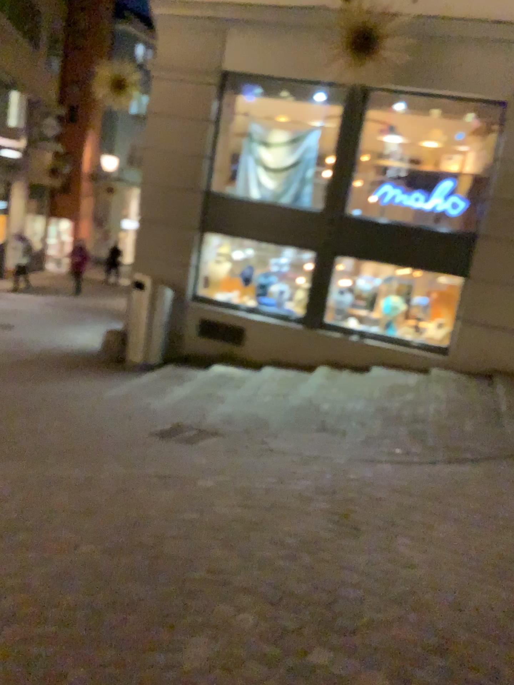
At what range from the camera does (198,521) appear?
2.96 meters

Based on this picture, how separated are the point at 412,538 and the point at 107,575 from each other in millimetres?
1508

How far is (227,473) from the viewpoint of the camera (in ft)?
12.2

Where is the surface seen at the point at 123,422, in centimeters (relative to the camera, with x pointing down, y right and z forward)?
(70, -106, 464)

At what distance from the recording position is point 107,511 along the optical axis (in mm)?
2996

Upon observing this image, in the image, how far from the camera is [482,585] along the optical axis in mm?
2533

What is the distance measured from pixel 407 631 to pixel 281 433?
2.54m

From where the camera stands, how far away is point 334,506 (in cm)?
329

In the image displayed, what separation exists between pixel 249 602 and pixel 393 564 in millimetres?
747

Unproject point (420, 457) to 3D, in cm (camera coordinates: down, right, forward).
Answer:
(89, 119, 420)

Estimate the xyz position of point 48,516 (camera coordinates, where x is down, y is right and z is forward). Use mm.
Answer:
(903, -1035, 2887)

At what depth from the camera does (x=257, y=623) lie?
2162 millimetres

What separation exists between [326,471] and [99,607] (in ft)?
6.55

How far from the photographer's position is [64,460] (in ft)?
12.1

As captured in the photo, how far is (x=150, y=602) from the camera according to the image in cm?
224

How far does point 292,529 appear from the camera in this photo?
2947mm
